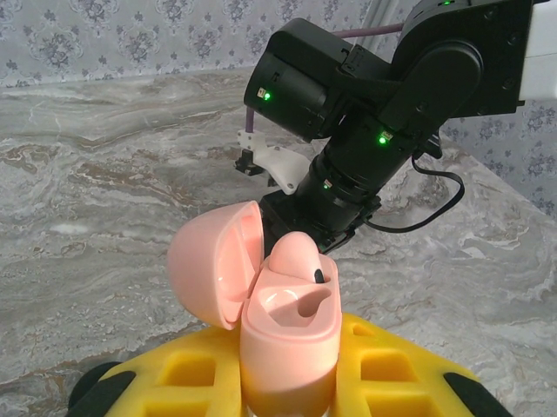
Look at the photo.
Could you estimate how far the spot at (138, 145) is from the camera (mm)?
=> about 446mm
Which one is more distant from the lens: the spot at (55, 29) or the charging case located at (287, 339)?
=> the spot at (55, 29)
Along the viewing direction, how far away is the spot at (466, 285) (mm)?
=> about 432mm
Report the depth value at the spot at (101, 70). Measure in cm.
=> about 53.3cm
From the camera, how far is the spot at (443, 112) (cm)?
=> about 18.8cm
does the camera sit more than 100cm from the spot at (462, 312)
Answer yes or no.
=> no
